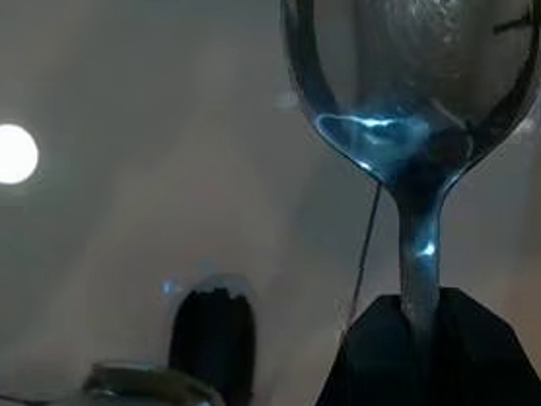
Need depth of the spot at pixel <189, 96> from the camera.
I'd estimate 66.4 cm.

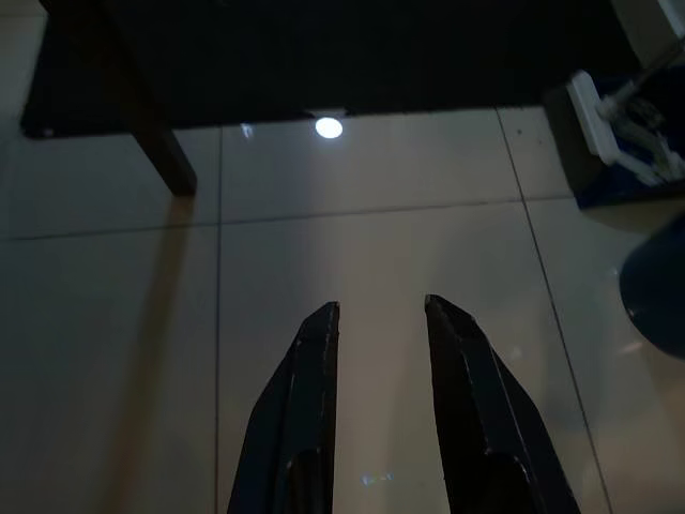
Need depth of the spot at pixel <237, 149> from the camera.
I'd estimate 84.6 cm.

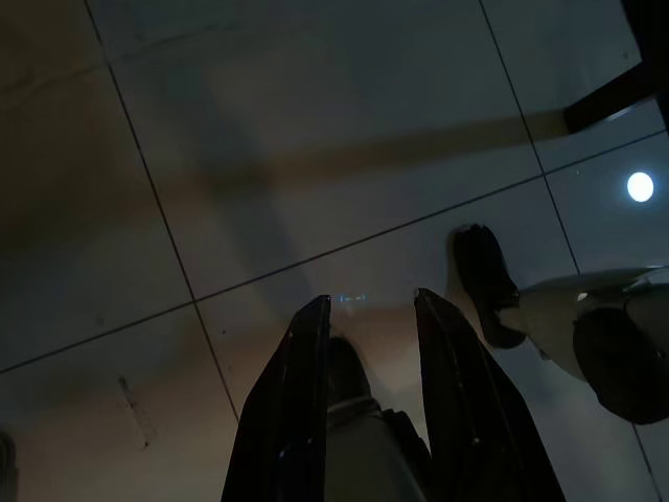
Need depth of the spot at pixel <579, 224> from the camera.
I'd estimate 66.1 cm.

